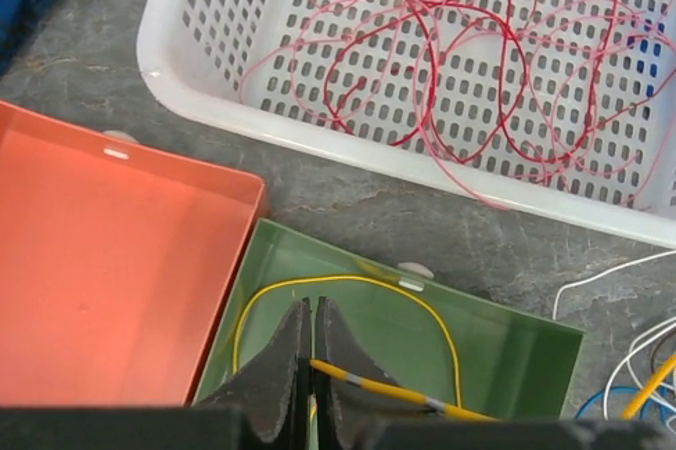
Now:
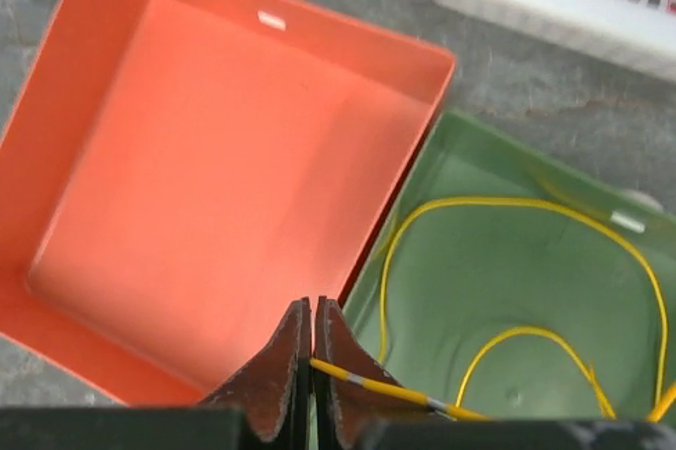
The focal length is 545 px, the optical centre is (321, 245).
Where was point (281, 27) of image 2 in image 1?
[125, 157]
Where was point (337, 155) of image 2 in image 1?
[185, 255]
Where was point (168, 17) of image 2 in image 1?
[23, 150]
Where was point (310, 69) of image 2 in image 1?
[155, 186]
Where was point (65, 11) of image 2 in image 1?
out of view
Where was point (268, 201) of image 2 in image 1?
[129, 301]
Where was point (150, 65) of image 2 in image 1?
[9, 193]
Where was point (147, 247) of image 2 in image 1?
[19, 356]
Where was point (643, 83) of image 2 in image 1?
hidden
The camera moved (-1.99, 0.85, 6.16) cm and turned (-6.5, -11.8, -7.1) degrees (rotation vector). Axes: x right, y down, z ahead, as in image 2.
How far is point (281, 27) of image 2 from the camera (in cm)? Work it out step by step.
In image 1: (125, 157)
Lens distortion: small
With the camera's turn undone = (125, 157) rotated by (6.5, 11.8, 7.1) degrees = (257, 82)
Disparity in y = 82 - 27 = 55 px
Pixels from centre = 82 - 245 = -163 px
Depth = (focal length · move down - pixels from centre · move ahead) / disparity = (545 · 0.85 - (-163) · 6.16) / 55 = (463.25 - (-1004.08)) / 55 = 1467.33 / 55 = 26.7 cm
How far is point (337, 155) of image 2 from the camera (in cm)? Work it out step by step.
In image 1: (185, 255)
Lens distortion: small
With the camera's turn undone = (185, 255) rotated by (6.5, 11.8, 7.1) degrees = (303, 184)
Disparity in x = 303 - 337 = -34 px
Pixels from centre = 303 - 321 = -18 px
Depth = (focal length · move right - pixels from centre · move ahead) / disparity = (545 · (-1.99) - (-18) · 6.16) / (-34) = (-1084.55 - (-110.88)) / (-34) = -973.67 / (-34) = 28.6 cm
